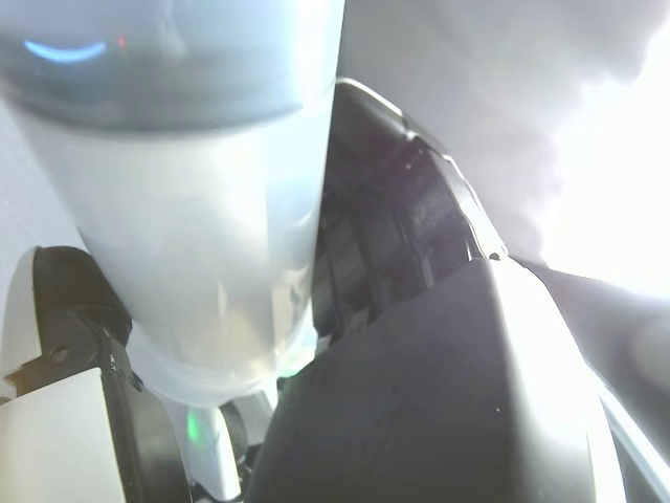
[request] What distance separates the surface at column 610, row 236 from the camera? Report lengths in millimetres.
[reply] It's about 376 mm away.
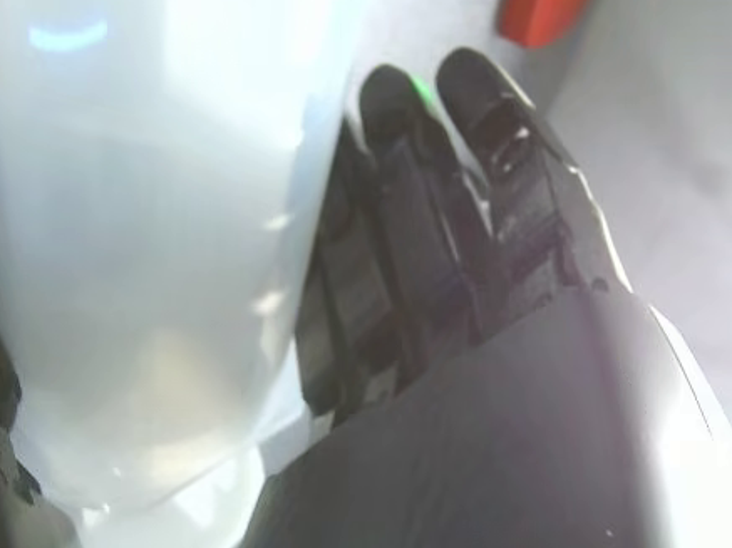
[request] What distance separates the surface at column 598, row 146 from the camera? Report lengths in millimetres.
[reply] It's about 341 mm away.
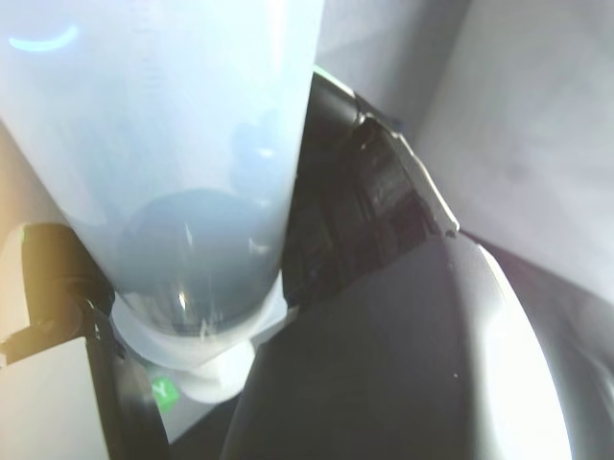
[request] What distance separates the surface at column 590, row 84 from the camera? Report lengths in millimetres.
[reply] It's about 259 mm away.
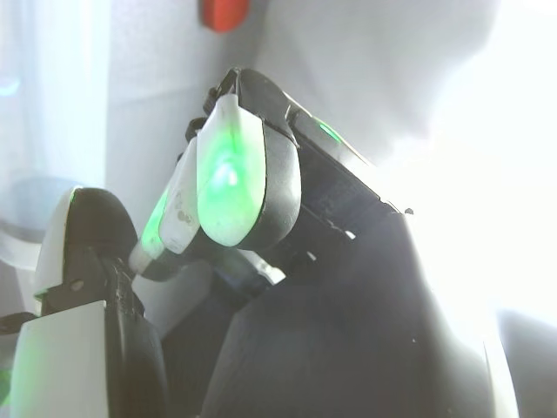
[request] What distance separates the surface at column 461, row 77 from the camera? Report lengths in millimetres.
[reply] It's about 323 mm away.
